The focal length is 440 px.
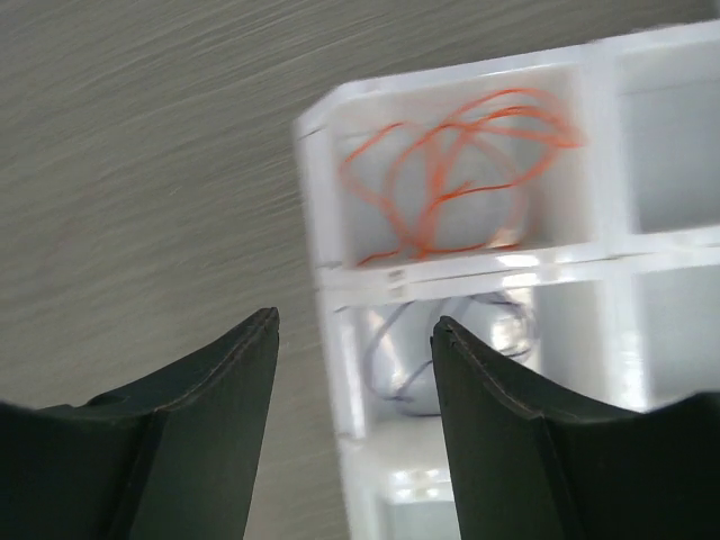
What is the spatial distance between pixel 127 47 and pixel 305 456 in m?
0.357

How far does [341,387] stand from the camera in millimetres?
302

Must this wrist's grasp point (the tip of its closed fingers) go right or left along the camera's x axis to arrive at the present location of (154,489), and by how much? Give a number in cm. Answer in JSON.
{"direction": "left", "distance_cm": 2.7}

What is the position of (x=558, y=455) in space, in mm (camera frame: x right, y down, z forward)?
(25, 24, 56)

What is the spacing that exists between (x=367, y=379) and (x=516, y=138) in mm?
204

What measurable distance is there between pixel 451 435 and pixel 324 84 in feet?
0.952

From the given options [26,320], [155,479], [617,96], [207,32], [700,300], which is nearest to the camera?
[155,479]

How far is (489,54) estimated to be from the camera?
321 mm

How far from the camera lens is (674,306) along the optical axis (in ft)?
1.026

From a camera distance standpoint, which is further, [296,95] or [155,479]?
[296,95]

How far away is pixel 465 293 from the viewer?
256 mm

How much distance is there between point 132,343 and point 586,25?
426 mm

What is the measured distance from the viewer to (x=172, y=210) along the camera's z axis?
352 mm

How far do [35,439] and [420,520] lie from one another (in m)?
0.353

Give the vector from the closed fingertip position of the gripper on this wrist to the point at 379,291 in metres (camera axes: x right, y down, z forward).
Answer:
(0.013, -0.005, 0.111)

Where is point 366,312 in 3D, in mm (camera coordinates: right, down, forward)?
(3, 32, 334)

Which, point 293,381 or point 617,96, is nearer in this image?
point 617,96

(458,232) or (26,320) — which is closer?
(458,232)

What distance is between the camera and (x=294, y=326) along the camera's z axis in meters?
0.346

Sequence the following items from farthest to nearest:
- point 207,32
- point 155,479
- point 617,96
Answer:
1. point 207,32
2. point 617,96
3. point 155,479

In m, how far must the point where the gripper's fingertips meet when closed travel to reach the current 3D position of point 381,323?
0.186

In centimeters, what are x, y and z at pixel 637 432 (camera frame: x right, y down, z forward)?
(2.8, 1.7, 4.4)

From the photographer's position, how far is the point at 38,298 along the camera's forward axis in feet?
1.204

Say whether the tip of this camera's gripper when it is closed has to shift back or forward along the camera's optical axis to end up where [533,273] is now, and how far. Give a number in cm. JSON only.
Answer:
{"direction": "forward", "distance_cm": 10.0}

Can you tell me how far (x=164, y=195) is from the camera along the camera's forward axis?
35.2 centimetres

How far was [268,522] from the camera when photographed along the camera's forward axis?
355 mm
